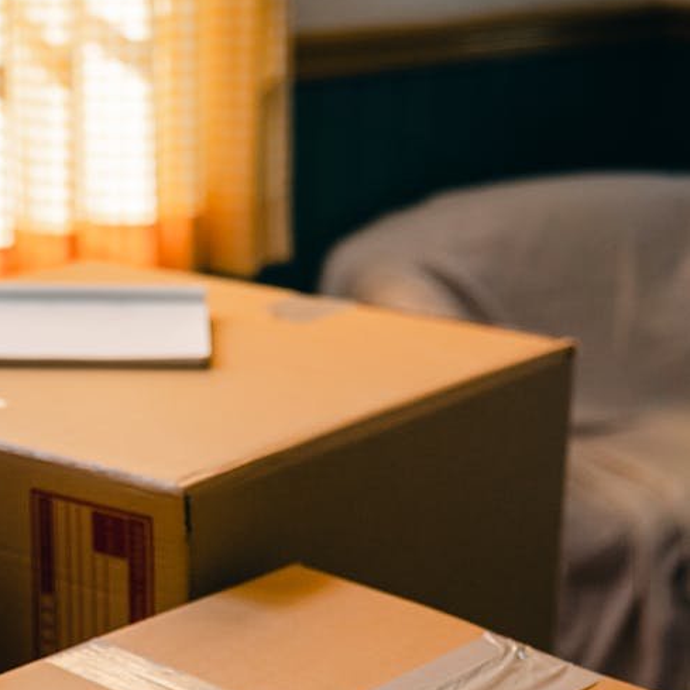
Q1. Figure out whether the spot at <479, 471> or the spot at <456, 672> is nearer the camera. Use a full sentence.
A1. From the camera's viewpoint, the closer of the spot at <456, 672> and the spot at <479, 471> is the spot at <456, 672>.

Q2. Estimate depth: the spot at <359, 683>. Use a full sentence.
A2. In this image, the depth of the spot at <359, 683> is roughly 5.7 feet.

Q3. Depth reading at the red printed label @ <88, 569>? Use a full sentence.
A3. Measured from the camera, the red printed label @ <88, 569> is 6.3 feet away.

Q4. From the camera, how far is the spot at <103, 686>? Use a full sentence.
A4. Looking through the camera, the spot at <103, 686> is about 5.6 feet away.

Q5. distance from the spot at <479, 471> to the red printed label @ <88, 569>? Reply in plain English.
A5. Straight-line distance, the spot at <479, 471> to the red printed label @ <88, 569>: 1.4 feet.

